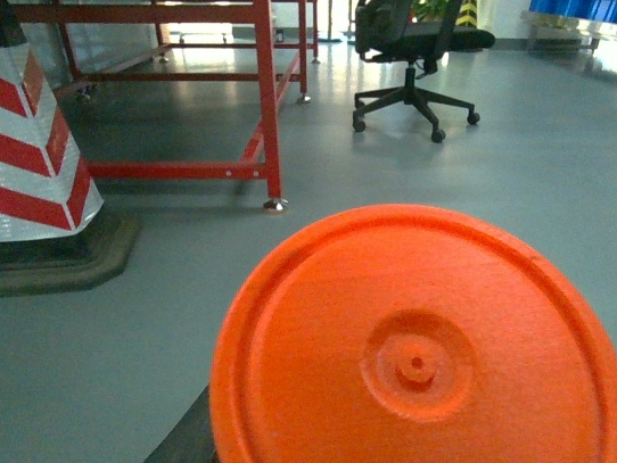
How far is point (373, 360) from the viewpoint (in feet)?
0.209

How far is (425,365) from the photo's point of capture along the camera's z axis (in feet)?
0.205

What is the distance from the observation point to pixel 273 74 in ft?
4.052

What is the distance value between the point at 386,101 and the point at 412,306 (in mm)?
2207

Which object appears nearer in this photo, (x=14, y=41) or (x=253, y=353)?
(x=253, y=353)

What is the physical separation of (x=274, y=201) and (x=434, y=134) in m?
0.914

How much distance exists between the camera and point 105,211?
1.336 metres

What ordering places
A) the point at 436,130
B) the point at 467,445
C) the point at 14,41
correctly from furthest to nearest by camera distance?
the point at 436,130 → the point at 14,41 → the point at 467,445

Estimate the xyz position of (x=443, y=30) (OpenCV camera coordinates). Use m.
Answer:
(0.540, -0.810, 1.834)

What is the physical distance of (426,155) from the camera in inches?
72.56

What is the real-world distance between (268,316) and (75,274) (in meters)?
1.185

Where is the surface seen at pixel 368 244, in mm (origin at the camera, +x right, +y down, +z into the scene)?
(9, 2, 66)

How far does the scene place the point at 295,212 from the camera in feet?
4.657

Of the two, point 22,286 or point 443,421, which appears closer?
point 443,421

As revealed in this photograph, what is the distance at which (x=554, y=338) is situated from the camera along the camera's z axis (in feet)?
0.202

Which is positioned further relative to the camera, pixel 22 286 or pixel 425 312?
pixel 22 286

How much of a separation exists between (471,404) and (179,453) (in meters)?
0.044

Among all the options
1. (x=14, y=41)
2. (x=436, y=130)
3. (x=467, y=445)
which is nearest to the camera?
(x=467, y=445)

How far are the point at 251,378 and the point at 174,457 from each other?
0.062 feet

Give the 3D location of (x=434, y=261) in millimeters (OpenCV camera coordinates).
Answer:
(18, 4, 65)

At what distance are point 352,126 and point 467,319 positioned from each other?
219.5cm

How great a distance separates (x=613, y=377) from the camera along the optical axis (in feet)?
0.196

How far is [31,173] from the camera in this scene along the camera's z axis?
106.3 cm
